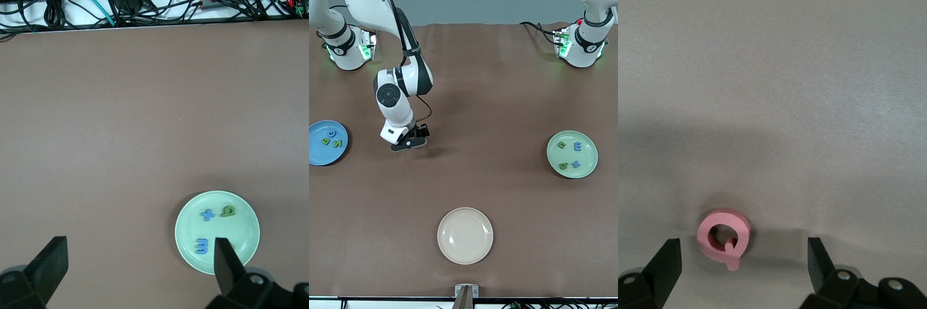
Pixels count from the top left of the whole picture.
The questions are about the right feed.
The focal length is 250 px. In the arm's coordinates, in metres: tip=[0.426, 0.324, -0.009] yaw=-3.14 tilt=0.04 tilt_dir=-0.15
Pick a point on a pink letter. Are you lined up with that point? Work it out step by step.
Pink letter: at (724, 237)
Spot straight below the gripper: (744, 245)
Offset right in the image ≈ -0.012 m
Offset up in the image ≈ 0.007 m
Image right, in the arm's axes = (cos(yaw), sin(yaw)) = (cos(-3.14), sin(-3.14)) = (-1.000, -0.002)
Image up, in the arm's axes = (-sin(yaw), cos(yaw)) = (0.002, -1.000)
Move = offset right * image right + offset up * image up = -0.012 * (-1.000, -0.002) + 0.007 * (0.002, -1.000) = (0.012, -0.007) m
Goal = tip + move = (0.426, 0.324) + (0.012, -0.007) = (0.438, 0.317) m
Distance to move = sqrt(0.012^2 + (-0.007)^2) = 0.014 m
Lined up (within 0.02 m)? 0.014 < 0.02, so yes
